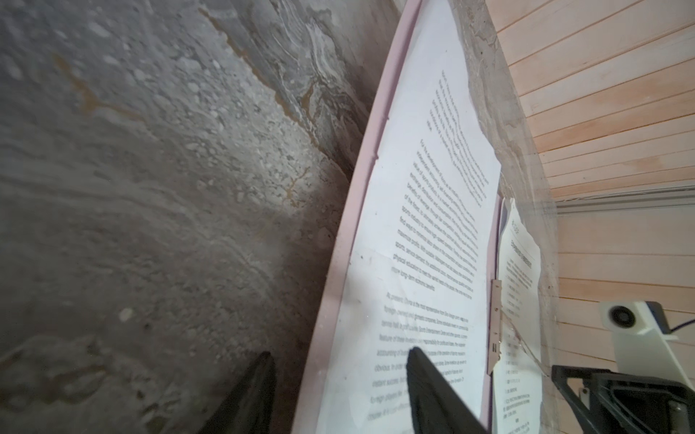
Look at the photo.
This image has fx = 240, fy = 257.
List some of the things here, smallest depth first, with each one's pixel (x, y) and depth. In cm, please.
1. white printed paper: [416, 272]; 14.4 cm
2. white printed paper: [517, 381]; 32.4 cm

